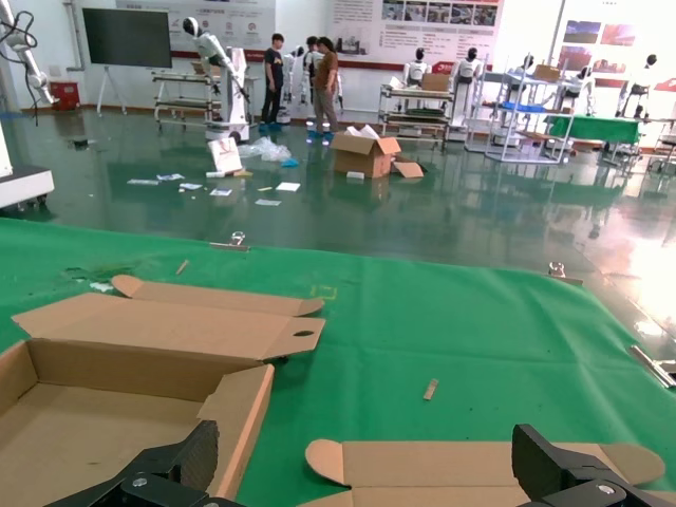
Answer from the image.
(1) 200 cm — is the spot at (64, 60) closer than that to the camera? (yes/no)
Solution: No.
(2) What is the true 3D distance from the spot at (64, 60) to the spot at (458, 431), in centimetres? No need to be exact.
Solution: 680 cm
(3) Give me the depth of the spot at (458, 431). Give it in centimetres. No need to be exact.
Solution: Close to 40 cm.
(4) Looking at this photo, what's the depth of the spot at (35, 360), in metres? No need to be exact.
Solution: Estimated at 0.41 m.
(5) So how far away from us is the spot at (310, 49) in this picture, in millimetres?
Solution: Looks like 5156 mm.
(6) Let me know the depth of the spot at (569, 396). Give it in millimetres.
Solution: About 454 mm from the camera.
